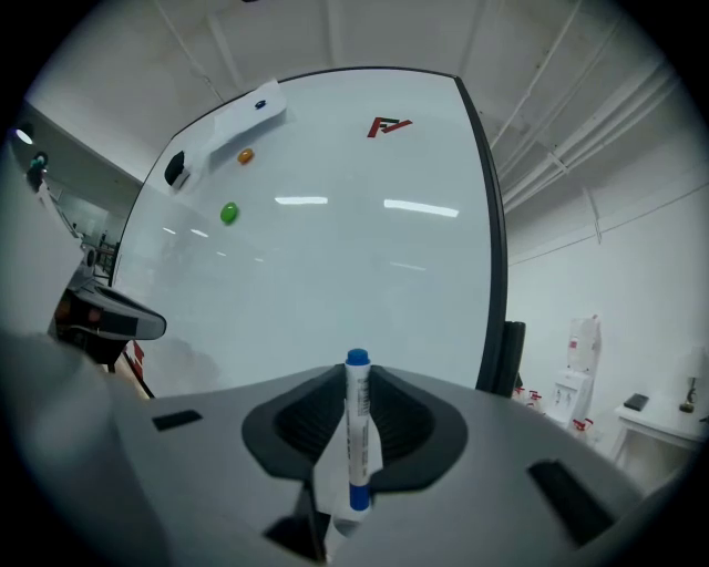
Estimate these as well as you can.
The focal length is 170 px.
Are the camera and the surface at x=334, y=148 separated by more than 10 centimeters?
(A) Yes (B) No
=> (A)
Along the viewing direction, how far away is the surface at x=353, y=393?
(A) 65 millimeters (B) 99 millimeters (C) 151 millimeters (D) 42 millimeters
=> (B)
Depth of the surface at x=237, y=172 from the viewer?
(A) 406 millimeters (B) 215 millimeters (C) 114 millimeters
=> (B)
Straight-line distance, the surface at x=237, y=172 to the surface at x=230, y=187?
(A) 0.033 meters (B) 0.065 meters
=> (A)
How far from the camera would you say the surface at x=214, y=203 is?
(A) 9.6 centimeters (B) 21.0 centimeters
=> (B)
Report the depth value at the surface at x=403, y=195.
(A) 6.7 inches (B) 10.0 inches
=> (A)
